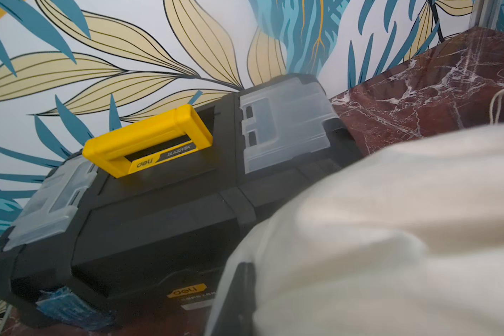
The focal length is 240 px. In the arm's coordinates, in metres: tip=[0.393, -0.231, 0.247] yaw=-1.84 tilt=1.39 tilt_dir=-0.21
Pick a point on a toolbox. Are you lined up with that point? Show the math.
Toolbox: at (116, 248)
Spot straight below the gripper: (288, 322)
Gap right in the picture: about -0.159 m
Gap up in the picture: about 0.071 m
Picture right, in the arm's axes = (cos(yaw), sin(yaw)) = (cos(-1.84), sin(-1.84)) = (-0.266, -0.964)
Picture up, in the arm's axes = (-sin(yaw), cos(yaw)) = (0.964, -0.266)
Move = gap right * picture right + gap up * picture up = -0.159 * (-0.266, -0.964) + 0.071 * (0.964, -0.266) = (0.111, 0.134) m
Target = tip + move = (0.393, -0.231) + (0.111, 0.134) = (0.504, -0.097) m
Distance to move = sqrt(0.111^2 + 0.134^2) = 0.174 m
Lined up (within 0.02 m)? 0.174 >= 0.02, so no
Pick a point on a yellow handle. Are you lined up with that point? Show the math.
Yellow handle: at (109, 149)
Spot straight below the gripper: (288, 322)
Gap right in the picture: about -0.164 m
Gap up in the picture: about 0.142 m
Picture right, in the arm's axes = (cos(yaw), sin(yaw)) = (cos(-1.84), sin(-1.84)) = (-0.266, -0.964)
Picture up, in the arm's axes = (-sin(yaw), cos(yaw)) = (0.964, -0.266)
Move = gap right * picture right + gap up * picture up = -0.164 * (-0.266, -0.964) + 0.142 * (0.964, -0.266) = (0.181, 0.120) m
Target = tip + move = (0.393, -0.231) + (0.181, 0.120) = (0.574, -0.111) m
Distance to move = sqrt(0.181^2 + 0.120^2) = 0.217 m
Lined up (within 0.02 m)? 0.217 >= 0.02, so no
